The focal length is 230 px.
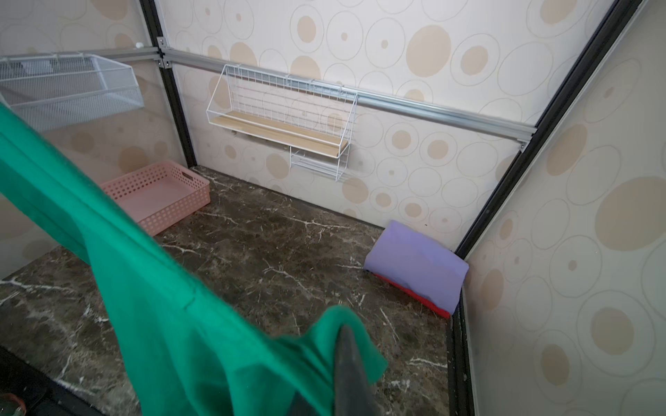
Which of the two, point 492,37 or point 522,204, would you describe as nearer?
point 492,37

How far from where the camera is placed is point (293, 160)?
2.998 ft

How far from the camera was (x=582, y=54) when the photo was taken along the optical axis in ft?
1.603

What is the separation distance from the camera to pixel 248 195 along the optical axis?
0.949m

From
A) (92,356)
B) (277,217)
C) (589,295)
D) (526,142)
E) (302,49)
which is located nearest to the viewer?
(589,295)

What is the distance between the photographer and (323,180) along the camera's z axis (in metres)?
0.919

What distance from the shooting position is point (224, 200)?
0.903 m

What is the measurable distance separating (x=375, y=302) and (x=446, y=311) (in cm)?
18.4

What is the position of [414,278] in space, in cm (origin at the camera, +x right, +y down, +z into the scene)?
(23.4, 19.0, 65.9)

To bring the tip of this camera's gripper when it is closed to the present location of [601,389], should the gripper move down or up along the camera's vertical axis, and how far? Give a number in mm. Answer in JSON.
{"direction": "down", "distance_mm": 179}

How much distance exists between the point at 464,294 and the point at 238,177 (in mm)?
995

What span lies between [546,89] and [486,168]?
21.2 centimetres

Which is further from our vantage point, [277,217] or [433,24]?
[277,217]

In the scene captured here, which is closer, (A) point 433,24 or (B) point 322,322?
(B) point 322,322

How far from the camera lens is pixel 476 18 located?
52.5 centimetres

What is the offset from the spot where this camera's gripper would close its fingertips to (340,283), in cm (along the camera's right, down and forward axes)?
(2.5, 16.3, 59.9)

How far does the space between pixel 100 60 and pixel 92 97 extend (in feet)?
0.521

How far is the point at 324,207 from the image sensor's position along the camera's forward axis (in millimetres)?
986

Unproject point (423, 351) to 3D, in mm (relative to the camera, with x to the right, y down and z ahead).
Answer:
(228, 334, 580)

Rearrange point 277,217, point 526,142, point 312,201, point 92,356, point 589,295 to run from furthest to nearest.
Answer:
point 312,201
point 277,217
point 526,142
point 92,356
point 589,295

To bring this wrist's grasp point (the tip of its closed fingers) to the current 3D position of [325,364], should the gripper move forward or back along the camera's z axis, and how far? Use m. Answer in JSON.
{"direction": "back", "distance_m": 0.022}

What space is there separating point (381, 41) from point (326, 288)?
2.114 feet

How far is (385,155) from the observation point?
2.554ft

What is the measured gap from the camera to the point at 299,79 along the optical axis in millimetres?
717

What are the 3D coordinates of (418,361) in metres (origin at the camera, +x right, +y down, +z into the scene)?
(0.207, 0.346, 0.560)

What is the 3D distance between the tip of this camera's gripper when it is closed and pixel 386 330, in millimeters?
586

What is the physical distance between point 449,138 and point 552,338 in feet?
1.593
